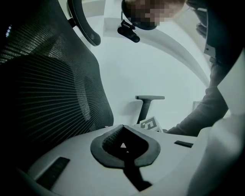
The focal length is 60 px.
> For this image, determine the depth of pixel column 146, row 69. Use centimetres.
About 47.8 cm from the camera.
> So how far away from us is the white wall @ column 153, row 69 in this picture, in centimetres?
About 48.5 cm.
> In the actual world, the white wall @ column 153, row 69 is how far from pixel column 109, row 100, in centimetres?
Looks like 50.6 cm.
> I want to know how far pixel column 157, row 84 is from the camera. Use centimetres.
The depth is 49.3 cm.
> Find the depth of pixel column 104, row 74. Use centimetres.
It's about 44.2 cm away.
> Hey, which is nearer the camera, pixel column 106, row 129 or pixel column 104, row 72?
Pixel column 106, row 129, by the look of it.
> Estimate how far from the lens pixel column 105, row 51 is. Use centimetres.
It's 43.6 cm away.
